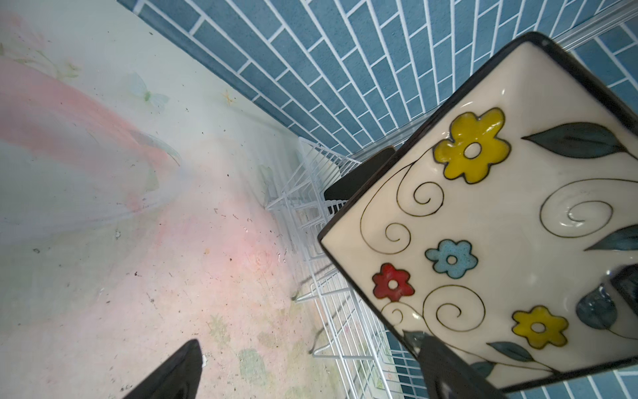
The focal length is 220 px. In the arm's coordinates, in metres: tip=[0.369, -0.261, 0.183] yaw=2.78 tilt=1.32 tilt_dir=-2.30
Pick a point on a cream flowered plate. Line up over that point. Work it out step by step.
Cream flowered plate: pixel (483, 241)
Going straight down, the gripper lands at: (126, 376)
Error right in the picture ≈ 0.137 m
Error up in the picture ≈ 0.085 m
Picture right, in the arm's axes = (cos(yaw), sin(yaw)) = (cos(2.78), sin(2.78)) = (-0.935, 0.354)
Picture up, in the arm's axes = (-sin(yaw), cos(yaw)) = (-0.354, -0.935)
Move = error right × picture right + error up × picture up = 0.137 × (-0.935, 0.354) + 0.085 × (-0.354, -0.935) = (-0.158, -0.031) m
Target = tip + move = (0.369, -0.261) + (-0.158, -0.031) = (0.211, -0.292) m
Length of the move = √((-0.158)² + (-0.031)²) = 0.161 m
Already lined up (within 0.02 m)? 0.161 ≥ 0.02, so no
